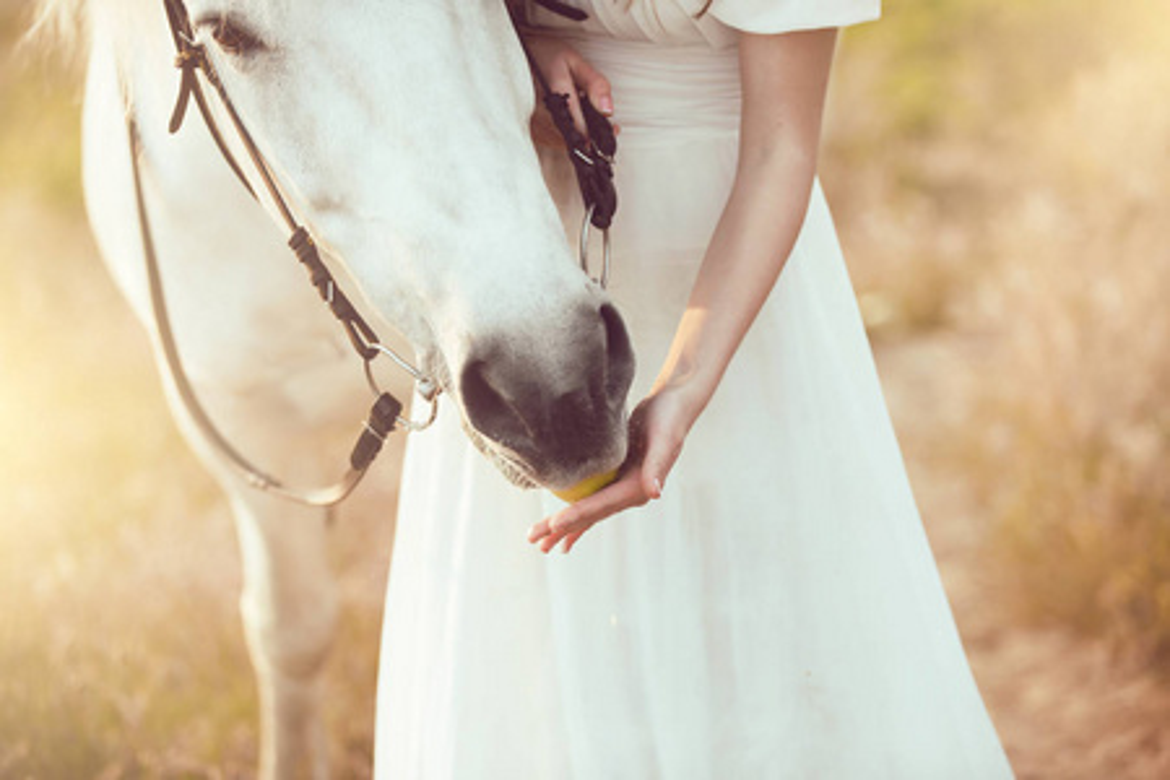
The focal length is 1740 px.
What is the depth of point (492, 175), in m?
1.204
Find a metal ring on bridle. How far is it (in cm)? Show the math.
Location: (419, 386)
Opposite edges: (370, 344), (432, 422)
Apparent span = √((432 − 370)² + (422 − 344)²) = 100 px
True span ≈ 7.5 cm
Distance from the camera = focal length × true span ÷ apparent span = 1740 × 7.5 ÷ 100 = 130.5 cm
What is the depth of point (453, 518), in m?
1.572
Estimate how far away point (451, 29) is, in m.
1.231
